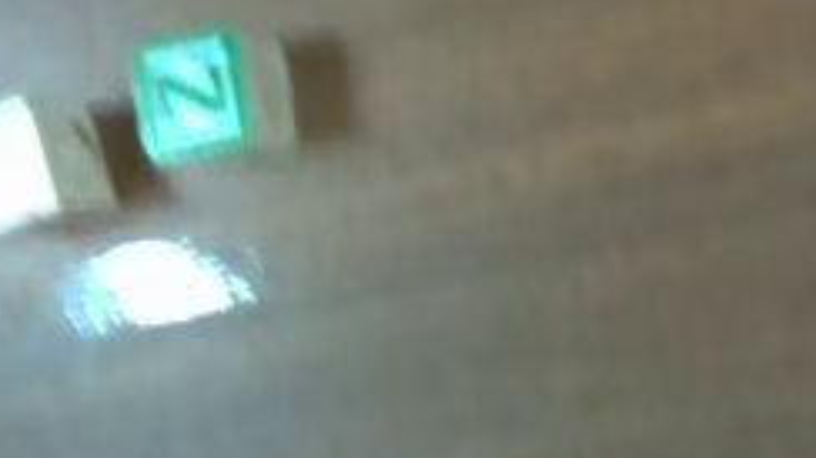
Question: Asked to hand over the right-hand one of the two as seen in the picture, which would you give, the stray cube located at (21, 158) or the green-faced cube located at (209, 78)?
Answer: the green-faced cube

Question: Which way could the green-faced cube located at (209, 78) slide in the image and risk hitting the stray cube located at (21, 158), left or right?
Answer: left

